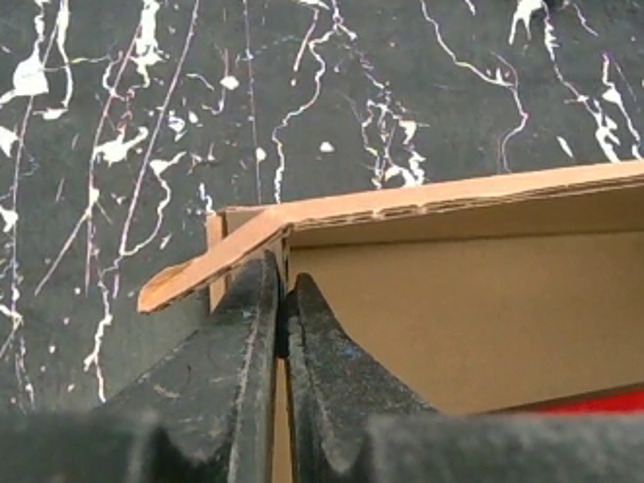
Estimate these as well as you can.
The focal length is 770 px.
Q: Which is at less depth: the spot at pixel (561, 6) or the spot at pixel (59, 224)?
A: The spot at pixel (59, 224)
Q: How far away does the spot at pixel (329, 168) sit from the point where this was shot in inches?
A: Roughly 11.8 inches
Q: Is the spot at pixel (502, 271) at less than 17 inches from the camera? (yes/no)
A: Yes
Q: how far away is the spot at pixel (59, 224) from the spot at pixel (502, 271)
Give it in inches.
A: Roughly 6.4 inches
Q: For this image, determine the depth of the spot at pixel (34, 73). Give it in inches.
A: Roughly 11.7 inches
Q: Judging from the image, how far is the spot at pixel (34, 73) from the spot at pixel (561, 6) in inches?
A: Roughly 9.5 inches
